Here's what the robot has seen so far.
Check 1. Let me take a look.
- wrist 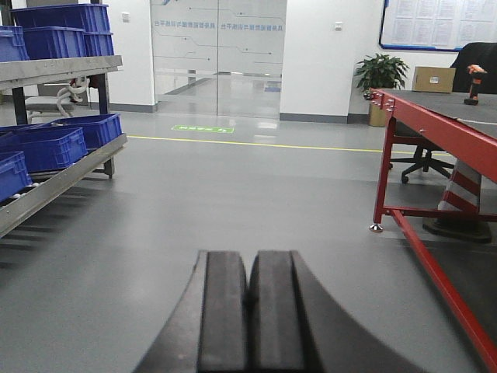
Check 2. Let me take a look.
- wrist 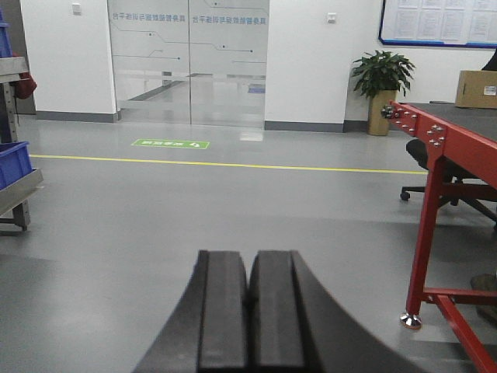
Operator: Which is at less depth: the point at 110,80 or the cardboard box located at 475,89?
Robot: the cardboard box located at 475,89
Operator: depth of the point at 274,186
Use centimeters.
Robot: around 282 cm
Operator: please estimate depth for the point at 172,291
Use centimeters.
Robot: around 162 cm
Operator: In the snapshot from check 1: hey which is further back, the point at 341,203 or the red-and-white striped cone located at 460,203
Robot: the point at 341,203
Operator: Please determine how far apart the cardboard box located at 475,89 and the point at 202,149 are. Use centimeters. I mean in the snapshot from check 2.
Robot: around 251 cm
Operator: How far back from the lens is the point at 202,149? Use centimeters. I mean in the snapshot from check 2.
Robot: around 369 cm
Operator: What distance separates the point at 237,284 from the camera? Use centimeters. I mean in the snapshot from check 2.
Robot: around 10 cm
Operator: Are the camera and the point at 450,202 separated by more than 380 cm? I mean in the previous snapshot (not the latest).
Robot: no
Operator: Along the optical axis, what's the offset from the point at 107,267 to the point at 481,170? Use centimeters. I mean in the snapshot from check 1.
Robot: around -66 cm
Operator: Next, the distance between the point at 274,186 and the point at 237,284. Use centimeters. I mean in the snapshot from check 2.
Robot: around 273 cm
